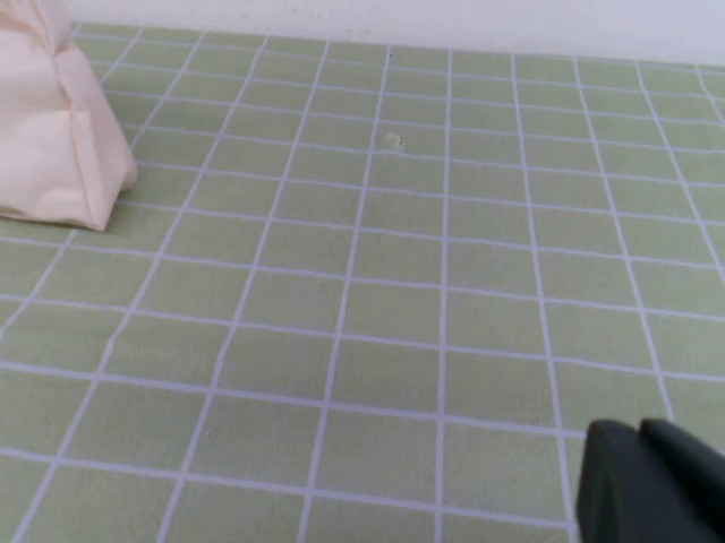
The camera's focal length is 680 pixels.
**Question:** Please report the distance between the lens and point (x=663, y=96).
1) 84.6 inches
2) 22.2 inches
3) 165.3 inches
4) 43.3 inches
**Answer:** 2

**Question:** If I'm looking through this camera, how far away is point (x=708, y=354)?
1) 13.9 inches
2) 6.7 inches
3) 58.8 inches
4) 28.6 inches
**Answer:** 1

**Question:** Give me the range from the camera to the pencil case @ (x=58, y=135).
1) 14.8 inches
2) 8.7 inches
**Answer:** 1

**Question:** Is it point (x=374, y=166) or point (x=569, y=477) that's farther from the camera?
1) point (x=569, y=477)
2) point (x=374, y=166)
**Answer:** 2

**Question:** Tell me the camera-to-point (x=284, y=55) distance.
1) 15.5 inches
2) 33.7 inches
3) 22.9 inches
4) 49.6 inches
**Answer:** 3

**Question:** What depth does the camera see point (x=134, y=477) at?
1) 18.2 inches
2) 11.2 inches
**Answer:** 2

